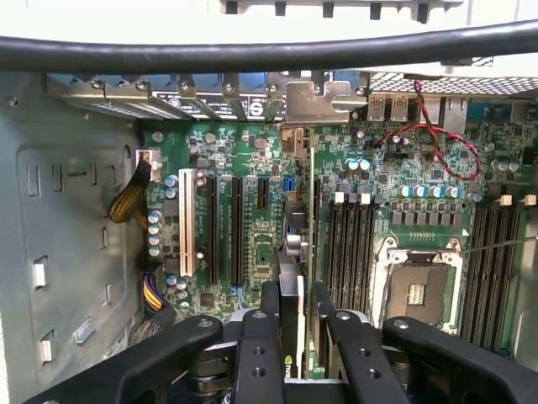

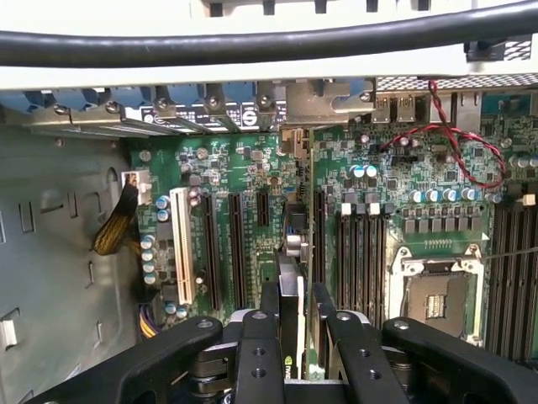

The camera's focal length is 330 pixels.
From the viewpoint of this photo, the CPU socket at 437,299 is 26 cm away.
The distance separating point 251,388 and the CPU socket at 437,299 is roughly 24 cm.
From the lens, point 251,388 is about 7 cm away.
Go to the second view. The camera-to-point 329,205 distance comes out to 25 cm.
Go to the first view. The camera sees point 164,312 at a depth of 22 cm.
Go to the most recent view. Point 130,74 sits 9 cm from the camera.
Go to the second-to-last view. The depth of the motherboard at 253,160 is 27 cm.
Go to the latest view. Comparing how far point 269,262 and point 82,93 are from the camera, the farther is point 269,262.
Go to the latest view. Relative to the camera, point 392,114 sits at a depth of 23 cm.
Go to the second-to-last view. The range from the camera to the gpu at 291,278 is 15 cm.
